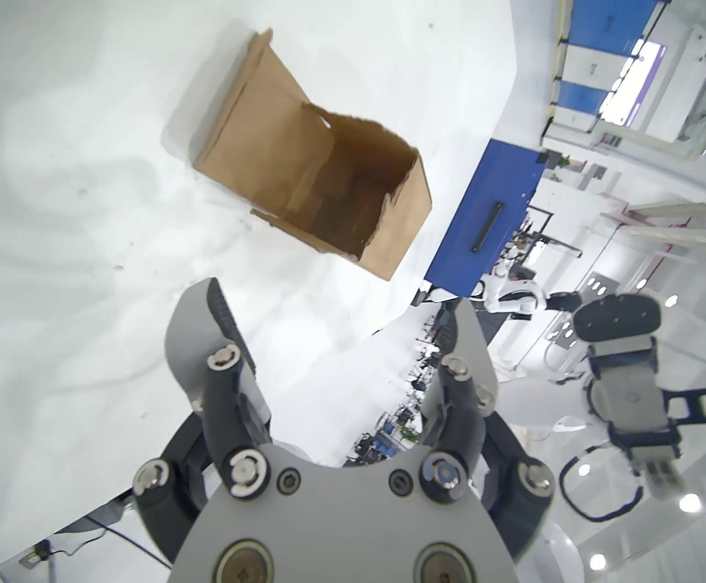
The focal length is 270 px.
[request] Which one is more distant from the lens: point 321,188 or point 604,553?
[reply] point 604,553
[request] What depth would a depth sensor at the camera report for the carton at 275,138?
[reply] 0.169 m
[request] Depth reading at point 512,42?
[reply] 0.402 m
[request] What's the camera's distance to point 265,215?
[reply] 0.191 m
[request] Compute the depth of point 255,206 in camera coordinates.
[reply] 0.186 m
